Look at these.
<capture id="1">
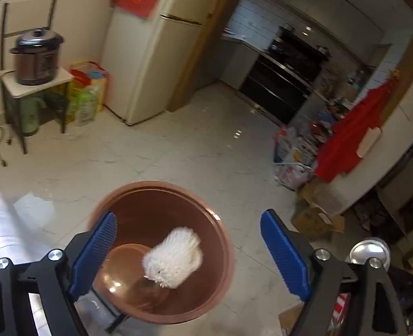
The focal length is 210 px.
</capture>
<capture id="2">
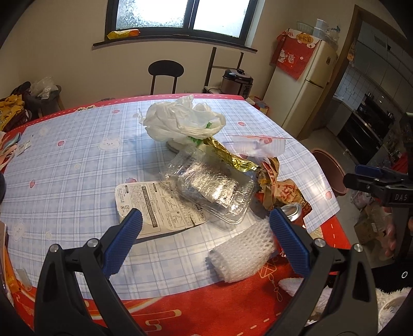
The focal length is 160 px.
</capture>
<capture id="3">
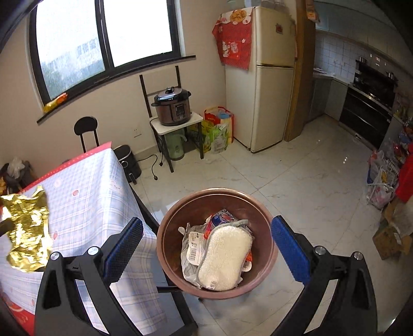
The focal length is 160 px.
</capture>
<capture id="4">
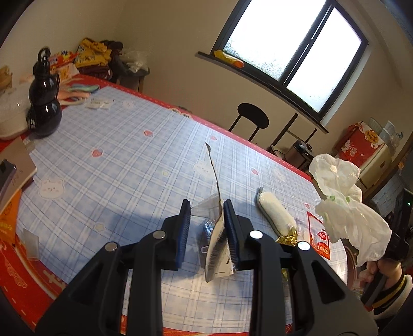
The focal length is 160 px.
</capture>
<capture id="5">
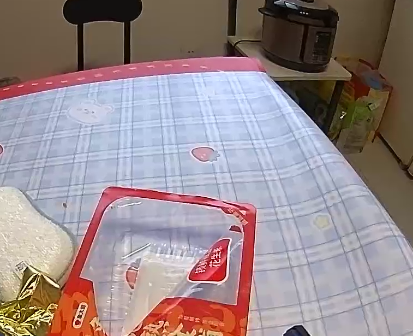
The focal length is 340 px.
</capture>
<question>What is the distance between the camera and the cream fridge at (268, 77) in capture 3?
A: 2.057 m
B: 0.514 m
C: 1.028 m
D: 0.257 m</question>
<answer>C</answer>
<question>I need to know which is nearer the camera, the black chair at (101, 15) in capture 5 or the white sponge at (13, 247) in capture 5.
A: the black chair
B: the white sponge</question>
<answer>B</answer>
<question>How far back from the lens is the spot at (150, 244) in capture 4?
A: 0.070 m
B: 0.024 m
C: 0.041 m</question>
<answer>A</answer>
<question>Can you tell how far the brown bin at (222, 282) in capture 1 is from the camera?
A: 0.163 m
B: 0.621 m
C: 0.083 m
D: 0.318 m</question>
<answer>D</answer>
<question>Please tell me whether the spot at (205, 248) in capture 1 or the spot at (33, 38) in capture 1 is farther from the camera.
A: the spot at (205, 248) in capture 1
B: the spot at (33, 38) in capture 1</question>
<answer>B</answer>
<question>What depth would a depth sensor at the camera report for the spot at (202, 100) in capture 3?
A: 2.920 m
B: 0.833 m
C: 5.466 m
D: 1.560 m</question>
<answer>D</answer>
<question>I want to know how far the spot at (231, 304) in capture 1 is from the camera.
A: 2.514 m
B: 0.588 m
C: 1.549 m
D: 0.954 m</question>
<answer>D</answer>
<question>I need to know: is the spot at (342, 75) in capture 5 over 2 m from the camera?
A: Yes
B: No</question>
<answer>B</answer>
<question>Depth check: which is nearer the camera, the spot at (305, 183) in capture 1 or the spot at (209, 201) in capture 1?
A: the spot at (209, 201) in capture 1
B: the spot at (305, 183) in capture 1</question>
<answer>A</answer>
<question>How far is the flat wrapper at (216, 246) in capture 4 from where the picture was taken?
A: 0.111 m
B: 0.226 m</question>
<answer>A</answer>
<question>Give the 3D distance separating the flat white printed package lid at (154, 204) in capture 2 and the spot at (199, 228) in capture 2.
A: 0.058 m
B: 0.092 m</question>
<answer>B</answer>
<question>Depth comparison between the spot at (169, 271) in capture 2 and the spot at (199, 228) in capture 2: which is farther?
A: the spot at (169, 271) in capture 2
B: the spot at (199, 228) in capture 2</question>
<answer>B</answer>
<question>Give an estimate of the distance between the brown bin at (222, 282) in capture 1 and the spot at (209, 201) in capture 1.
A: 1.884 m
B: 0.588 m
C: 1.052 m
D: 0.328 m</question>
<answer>C</answer>
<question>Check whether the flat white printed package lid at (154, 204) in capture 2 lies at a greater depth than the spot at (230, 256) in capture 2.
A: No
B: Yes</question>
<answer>B</answer>
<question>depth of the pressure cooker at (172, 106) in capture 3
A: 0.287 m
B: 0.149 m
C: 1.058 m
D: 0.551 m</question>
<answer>C</answer>
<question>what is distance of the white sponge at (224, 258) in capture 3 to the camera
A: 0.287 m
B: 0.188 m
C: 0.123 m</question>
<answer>A</answer>
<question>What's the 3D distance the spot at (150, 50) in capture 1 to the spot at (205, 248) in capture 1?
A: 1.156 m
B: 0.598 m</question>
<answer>A</answer>
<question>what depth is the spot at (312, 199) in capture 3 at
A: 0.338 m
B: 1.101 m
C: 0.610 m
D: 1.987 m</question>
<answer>B</answer>
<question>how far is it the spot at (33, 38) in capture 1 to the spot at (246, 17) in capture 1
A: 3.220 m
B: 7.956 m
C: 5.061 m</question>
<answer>A</answer>
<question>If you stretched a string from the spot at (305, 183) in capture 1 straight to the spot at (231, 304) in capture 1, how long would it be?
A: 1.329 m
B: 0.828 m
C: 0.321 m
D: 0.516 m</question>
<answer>A</answer>
